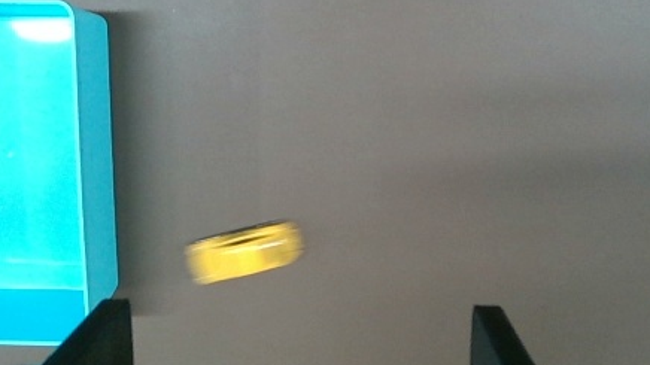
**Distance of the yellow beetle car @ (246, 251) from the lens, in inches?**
24.8 in

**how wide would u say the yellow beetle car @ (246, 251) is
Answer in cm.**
5.2 cm

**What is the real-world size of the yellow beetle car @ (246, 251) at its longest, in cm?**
12.8 cm

